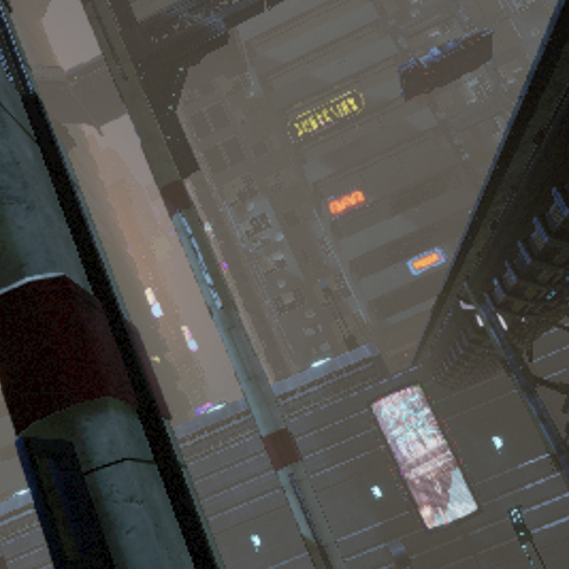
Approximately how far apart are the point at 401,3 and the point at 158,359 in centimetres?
3312

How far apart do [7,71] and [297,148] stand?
41.6 meters

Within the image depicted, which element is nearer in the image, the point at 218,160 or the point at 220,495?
the point at 220,495

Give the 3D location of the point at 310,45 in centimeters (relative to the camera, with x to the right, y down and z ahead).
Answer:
(149, -1626, 4987)

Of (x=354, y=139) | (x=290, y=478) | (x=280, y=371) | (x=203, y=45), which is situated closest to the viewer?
(x=290, y=478)

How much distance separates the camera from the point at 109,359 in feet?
18.8

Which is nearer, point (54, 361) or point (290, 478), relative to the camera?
point (54, 361)

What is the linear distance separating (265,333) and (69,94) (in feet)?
68.0

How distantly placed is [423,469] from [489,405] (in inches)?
168

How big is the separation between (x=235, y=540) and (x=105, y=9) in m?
23.4

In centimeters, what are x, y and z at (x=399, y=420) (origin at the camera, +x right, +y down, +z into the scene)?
(533, 662, 3231)

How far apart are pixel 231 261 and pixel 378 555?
2453 centimetres

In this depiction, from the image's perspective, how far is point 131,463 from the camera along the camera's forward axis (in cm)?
510

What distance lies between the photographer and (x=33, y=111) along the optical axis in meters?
7.03

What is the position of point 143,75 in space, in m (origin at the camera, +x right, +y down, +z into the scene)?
(-5.23, -7.43, 25.43)

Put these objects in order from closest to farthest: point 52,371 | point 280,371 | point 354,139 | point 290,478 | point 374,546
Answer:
point 52,371, point 290,478, point 374,546, point 354,139, point 280,371

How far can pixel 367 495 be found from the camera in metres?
31.6

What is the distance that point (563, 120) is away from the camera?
1109cm

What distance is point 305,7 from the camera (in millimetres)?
50770

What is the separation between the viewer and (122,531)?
478 cm

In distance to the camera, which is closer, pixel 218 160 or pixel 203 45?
pixel 203 45

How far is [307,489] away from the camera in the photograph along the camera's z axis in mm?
19780

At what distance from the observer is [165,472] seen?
582 cm
